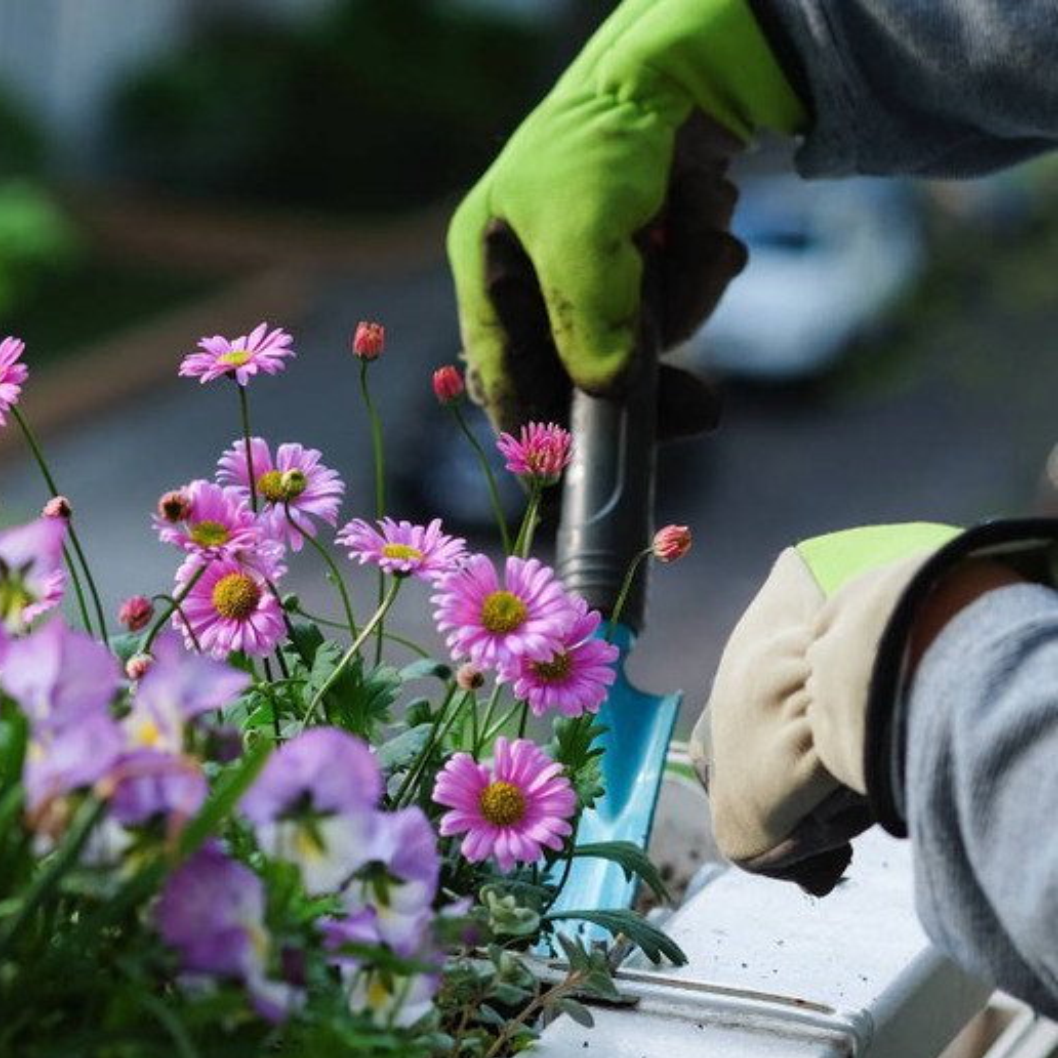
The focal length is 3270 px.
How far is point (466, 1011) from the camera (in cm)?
108.7
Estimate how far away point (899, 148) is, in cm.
125.3
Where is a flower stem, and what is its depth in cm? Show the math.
Location: (378, 480)
Endpoints: (365, 357), (378, 661)
Size in pixels = √((378 − 365)² + (661 − 357)²) = 304 px
Real size ≈ 10.4 cm
Distance from the camera = focal length × real size / size in pixels = 3270 × 10.4 / 304 = 111.9 cm
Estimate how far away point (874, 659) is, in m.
0.93
